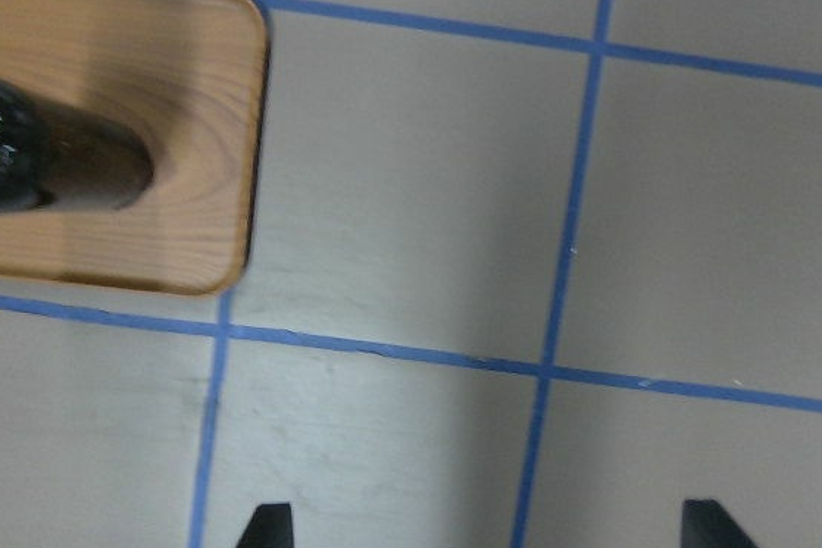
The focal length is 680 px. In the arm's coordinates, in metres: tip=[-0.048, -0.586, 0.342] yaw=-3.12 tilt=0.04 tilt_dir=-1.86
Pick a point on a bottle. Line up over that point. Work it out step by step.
Bottle: at (33, 153)
Where the gripper would land: (442, 321)
Gap right in the image ≈ -0.207 m
Gap up in the image ≈ 0.107 m
Image right, in the arm's axes = (cos(yaw), sin(yaw)) = (cos(-3.12), sin(-3.12)) = (-1.000, -0.022)
Image up, in the arm's axes = (-sin(yaw), cos(yaw)) = (0.022, -1.000)
Move = gap right * image right + gap up * image up = -0.207 * (-1.000, -0.022) + 0.107 * (0.022, -1.000) = (0.209, -0.102) m
New position = tip + move = (-0.048, -0.586) + (0.209, -0.102) = (0.161, -0.688) m
Distance to move = sqrt(0.209^2 + (-0.102)^2) = 0.233 m
Lined up before moving (within 0.02 m)? 0.233 >= 0.02, so no
